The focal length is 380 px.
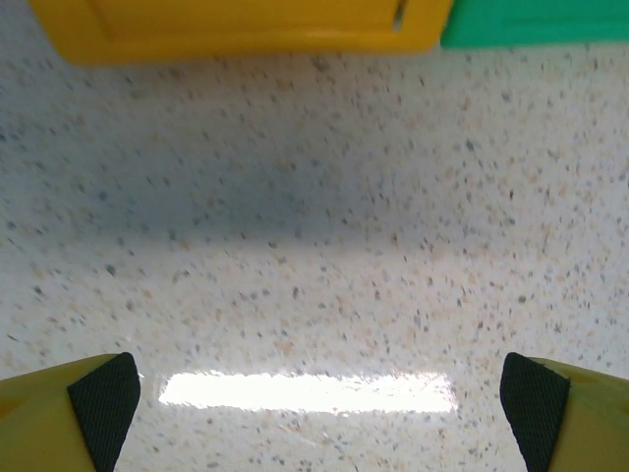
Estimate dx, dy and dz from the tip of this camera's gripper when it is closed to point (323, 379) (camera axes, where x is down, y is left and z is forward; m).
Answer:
(0.028, -0.003, 0.072)

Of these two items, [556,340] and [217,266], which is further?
[556,340]

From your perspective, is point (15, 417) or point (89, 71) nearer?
point (15, 417)

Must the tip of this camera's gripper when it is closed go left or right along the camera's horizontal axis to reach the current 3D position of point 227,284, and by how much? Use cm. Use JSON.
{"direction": "left", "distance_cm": 3.6}

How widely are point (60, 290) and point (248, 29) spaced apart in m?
0.119

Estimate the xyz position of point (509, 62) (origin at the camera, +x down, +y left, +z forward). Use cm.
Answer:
(-7.4, -8.4, 16.2)

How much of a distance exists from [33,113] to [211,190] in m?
0.069

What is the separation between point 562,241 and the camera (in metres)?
0.174

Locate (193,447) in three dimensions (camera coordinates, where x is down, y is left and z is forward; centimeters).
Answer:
(8.9, 5.1, 16.0)

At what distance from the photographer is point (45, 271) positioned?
5.71 inches

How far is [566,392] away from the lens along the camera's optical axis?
0.071 metres

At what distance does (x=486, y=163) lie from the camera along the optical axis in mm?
165

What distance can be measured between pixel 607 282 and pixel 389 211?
0.114 meters

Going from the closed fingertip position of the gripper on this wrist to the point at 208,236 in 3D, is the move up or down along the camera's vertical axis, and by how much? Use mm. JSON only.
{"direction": "up", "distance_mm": 34}

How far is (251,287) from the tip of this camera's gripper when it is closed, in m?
0.070

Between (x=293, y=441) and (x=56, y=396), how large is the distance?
0.120 m

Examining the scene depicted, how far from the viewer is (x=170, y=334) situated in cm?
15.4

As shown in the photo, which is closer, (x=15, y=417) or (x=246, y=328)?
(x=15, y=417)

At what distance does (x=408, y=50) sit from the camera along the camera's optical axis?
0.125 metres

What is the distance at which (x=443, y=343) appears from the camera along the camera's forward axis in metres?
0.171

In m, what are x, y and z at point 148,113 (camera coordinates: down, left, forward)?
(-0.046, 0.063, 0.145)

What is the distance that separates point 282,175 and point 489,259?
99mm

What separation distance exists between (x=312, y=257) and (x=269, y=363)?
0.048m

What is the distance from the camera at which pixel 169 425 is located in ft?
0.516

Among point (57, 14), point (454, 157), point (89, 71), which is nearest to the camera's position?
point (57, 14)

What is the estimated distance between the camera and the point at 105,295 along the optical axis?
149 mm

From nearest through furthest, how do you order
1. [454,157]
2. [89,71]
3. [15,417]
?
[15,417] < [89,71] < [454,157]
